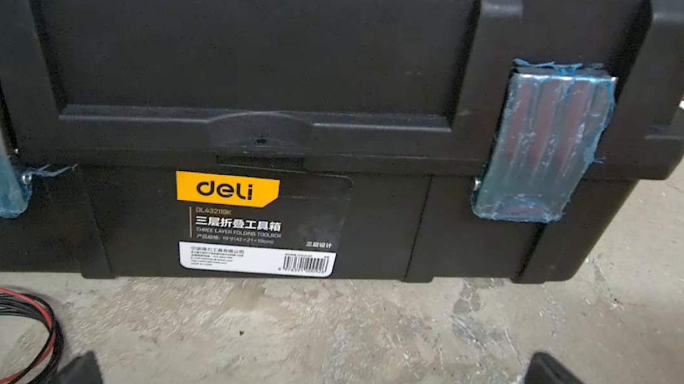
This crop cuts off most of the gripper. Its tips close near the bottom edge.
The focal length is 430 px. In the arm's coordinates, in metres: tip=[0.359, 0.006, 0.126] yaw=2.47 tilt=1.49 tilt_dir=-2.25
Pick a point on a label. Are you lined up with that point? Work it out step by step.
Label: pixel (262, 217)
Spot straight below the gripper: below the picture
Gap right in the picture ≈ -0.024 m
Gap up in the picture ≈ 0.112 m
Picture right, in the arm's axes = (cos(yaw), sin(yaw)) = (cos(2.47), sin(2.47)) = (-0.783, 0.622)
Picture up, in the arm's axes = (-sin(yaw), cos(yaw)) = (-0.622, -0.783)
Move = gap right · picture right + gap up · picture up = -0.024 · (-0.783, 0.622) + 0.112 · (-0.622, -0.783) = (-0.051, -0.103) m
Target = tip + move = (0.359, 0.006) + (-0.051, -0.103) = (0.308, -0.097) m
Distance to move = √((-0.051)² + (-0.103)²) = 0.115 m
Lined up (within 0.02 m)? 0.115 ≥ 0.02, so no
